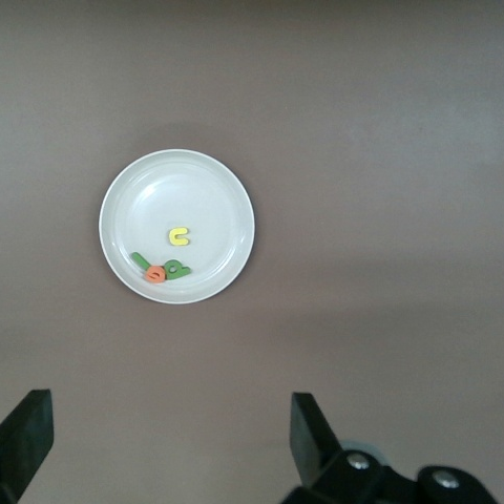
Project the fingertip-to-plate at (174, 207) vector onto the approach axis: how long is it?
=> approximately 38.4 centimeters
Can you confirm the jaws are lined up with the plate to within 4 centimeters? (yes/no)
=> no
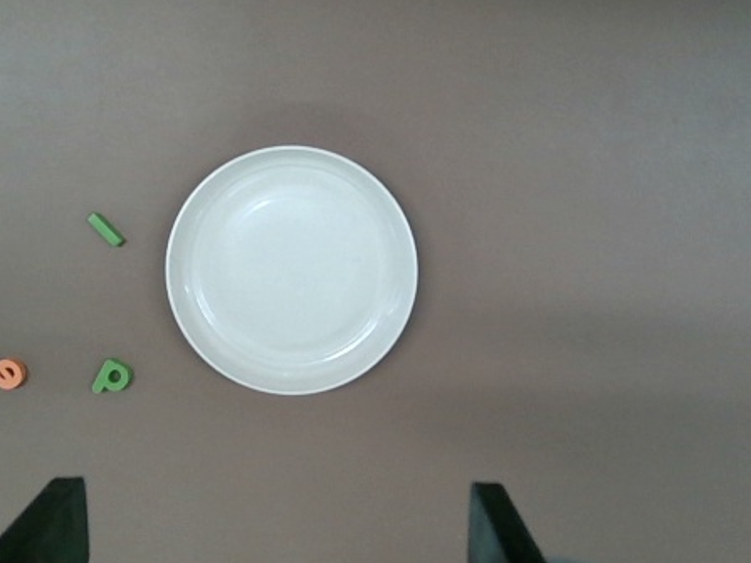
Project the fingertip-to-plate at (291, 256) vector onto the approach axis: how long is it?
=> approximately 37.3 centimeters
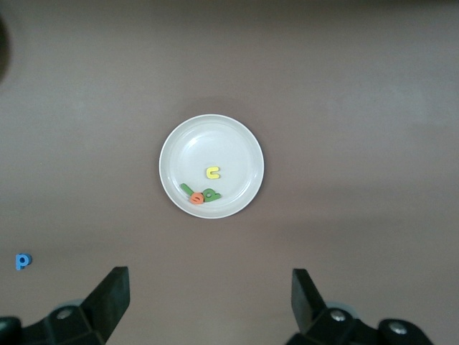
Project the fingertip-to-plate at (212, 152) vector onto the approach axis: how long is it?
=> approximately 38.9 centimeters
